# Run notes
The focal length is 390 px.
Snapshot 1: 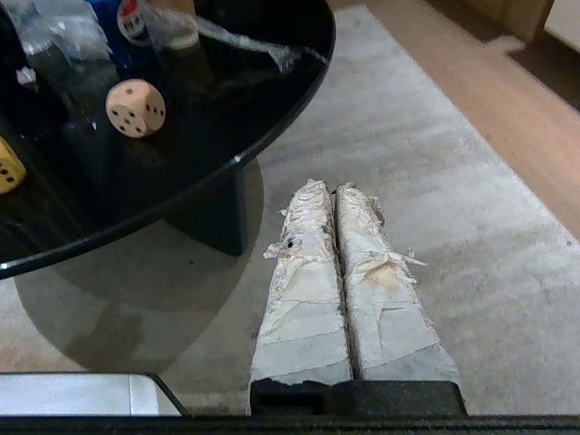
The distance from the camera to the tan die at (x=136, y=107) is 443 mm.
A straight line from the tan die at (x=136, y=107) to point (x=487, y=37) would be 1384 mm long.
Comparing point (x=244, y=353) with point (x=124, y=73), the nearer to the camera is point (x=124, y=73).
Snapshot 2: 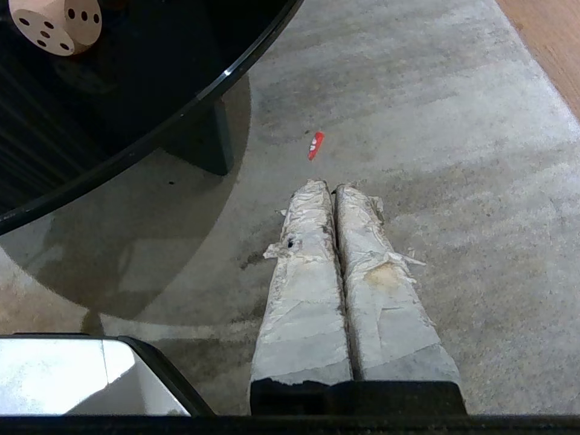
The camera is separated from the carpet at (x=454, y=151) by 754 mm.
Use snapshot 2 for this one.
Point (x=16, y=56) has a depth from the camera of 349 mm.
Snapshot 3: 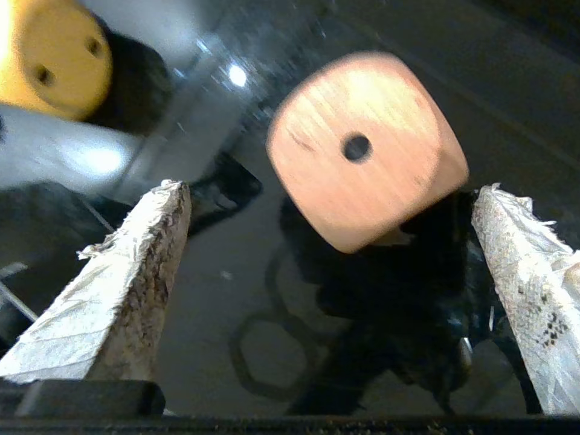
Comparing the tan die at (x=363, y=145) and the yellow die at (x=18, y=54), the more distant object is the yellow die.
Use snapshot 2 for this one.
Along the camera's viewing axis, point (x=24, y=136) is 314 mm out.
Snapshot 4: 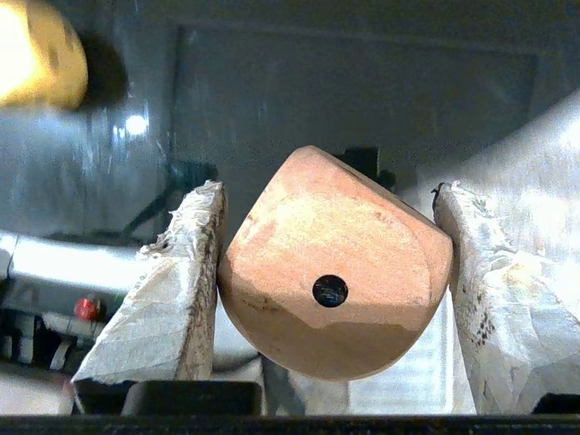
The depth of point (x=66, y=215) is 279 mm.
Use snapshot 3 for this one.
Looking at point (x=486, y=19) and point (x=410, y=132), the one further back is point (x=486, y=19).
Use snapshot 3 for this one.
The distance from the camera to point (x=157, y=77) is 195 mm.
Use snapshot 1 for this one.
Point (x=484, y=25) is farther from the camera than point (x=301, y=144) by 341 mm.
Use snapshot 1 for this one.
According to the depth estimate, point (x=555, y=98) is 1137 mm from the camera.
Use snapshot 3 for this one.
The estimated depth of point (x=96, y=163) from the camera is 209 mm.
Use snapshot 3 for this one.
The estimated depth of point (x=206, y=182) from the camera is 188 mm.
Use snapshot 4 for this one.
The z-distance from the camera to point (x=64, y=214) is 279 mm.
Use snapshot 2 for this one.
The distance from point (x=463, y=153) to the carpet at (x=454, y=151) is 18 mm.
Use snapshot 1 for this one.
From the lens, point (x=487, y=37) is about 1376 mm away.
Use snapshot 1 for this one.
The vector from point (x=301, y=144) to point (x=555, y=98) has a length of 775 mm.
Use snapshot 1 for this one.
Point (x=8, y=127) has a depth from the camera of 516 mm.
